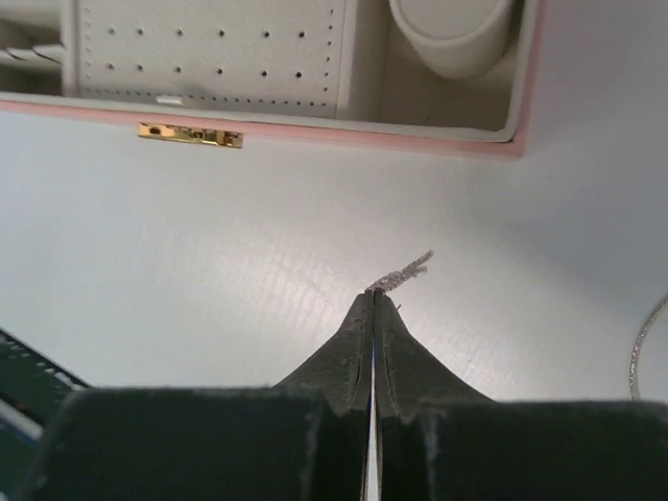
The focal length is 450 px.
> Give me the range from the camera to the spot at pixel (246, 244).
~24.1 centimetres.
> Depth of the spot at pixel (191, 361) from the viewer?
~26.7 centimetres.
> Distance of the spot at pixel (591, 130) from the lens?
~17.5 centimetres.
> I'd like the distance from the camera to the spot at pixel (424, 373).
~8.2 centimetres.
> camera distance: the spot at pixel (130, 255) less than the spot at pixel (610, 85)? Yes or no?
No.
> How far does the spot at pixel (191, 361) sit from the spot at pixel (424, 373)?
~21.3 centimetres.
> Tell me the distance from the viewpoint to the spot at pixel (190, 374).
~26.9 centimetres.
